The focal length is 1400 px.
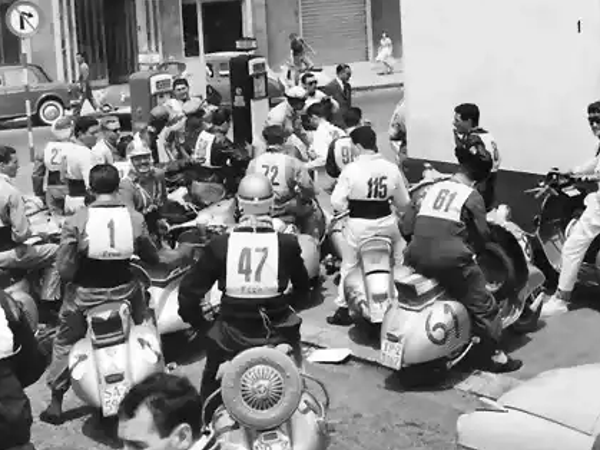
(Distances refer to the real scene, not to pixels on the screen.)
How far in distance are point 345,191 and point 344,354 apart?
54.4 inches

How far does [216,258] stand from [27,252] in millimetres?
3447

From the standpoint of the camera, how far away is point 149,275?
11136 mm

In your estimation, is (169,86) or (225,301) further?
(169,86)

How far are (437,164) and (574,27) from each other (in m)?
2.55

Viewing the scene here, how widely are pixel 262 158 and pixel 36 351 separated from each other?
6004 millimetres

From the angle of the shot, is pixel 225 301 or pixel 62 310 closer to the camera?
pixel 225 301

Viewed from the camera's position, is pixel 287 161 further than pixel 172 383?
Yes

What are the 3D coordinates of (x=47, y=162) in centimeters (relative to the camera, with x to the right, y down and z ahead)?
(-252, -62, 1400)

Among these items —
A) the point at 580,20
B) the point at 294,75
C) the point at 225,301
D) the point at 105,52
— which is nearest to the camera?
the point at 225,301

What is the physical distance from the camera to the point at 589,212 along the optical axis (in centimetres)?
1132

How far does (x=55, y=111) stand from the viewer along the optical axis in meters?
29.7

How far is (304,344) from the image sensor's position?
11536mm

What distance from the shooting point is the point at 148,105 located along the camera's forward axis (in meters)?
20.6

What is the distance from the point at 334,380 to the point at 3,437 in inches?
163

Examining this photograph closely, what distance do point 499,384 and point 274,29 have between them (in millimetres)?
29334

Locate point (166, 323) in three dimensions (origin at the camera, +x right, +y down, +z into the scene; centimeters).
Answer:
(-107, 79, 1122)

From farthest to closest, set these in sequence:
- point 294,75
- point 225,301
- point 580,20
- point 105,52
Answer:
1. point 105,52
2. point 294,75
3. point 580,20
4. point 225,301

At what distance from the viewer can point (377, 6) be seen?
129ft

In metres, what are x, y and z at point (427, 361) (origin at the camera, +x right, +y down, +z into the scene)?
(0.91, 0.97, 9.96)

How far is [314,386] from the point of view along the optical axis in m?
9.08

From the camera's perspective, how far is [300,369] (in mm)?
8307

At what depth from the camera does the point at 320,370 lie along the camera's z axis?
35.5ft
